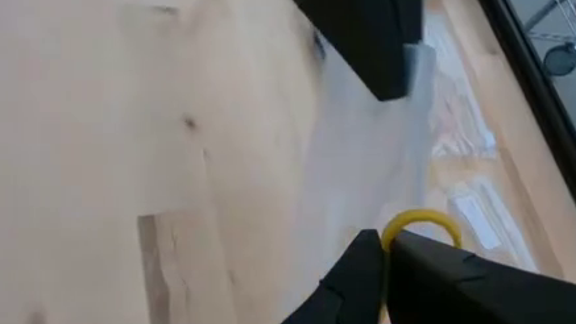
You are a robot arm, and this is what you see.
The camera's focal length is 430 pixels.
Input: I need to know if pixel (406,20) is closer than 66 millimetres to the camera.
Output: Nope.
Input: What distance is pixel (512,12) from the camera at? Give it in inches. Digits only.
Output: 16.7
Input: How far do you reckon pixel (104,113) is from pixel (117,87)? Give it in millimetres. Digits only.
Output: 21
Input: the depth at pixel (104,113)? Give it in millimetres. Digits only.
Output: 275
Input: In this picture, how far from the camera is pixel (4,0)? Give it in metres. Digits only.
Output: 0.291
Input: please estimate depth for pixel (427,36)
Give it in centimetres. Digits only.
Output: 39.1
